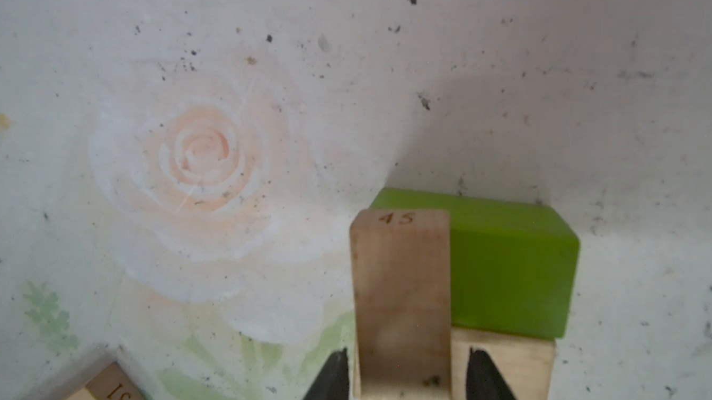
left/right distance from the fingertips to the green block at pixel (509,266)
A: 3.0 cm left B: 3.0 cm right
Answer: B: 3.0 cm right
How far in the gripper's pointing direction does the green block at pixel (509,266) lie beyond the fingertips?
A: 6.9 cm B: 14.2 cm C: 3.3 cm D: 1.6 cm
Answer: D: 1.6 cm
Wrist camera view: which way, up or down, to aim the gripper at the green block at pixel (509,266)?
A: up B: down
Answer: A: up
